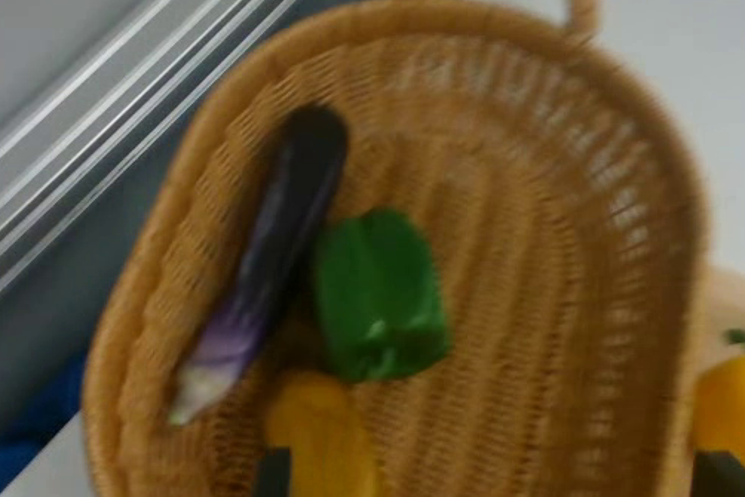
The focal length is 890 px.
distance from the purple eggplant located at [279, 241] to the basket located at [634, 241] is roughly 182 mm
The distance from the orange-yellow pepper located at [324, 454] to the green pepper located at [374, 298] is 77 mm.
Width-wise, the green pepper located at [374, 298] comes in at 62 mm.
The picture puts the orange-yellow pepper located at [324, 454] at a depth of 409 mm.
